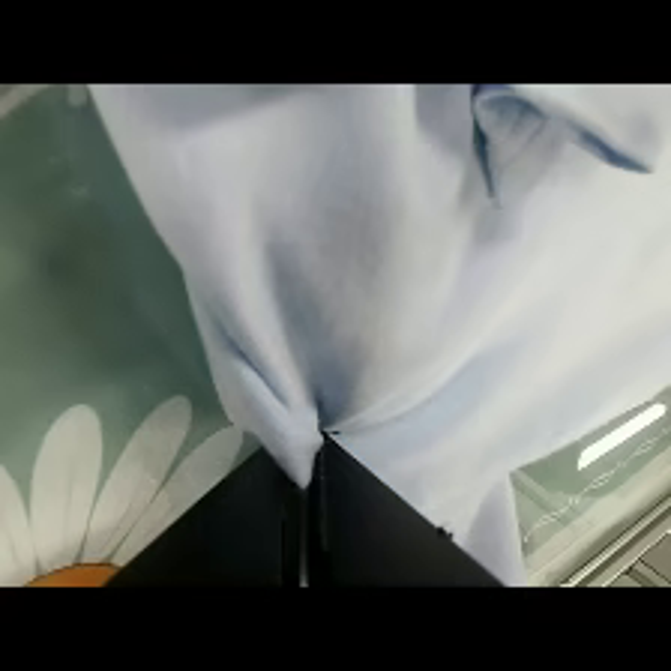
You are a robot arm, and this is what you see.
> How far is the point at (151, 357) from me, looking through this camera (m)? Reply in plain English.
The depth of the point at (151, 357) is 0.141 m.
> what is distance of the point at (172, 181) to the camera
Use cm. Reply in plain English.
The distance from the camera to the point at (172, 181) is 12.1 cm.
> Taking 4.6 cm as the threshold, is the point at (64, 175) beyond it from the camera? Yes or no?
Yes.
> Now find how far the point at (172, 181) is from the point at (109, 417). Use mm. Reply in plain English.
Measured point to point, the point at (109, 417) and the point at (172, 181) are 49 mm apart.
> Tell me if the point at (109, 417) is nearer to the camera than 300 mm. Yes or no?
Yes.
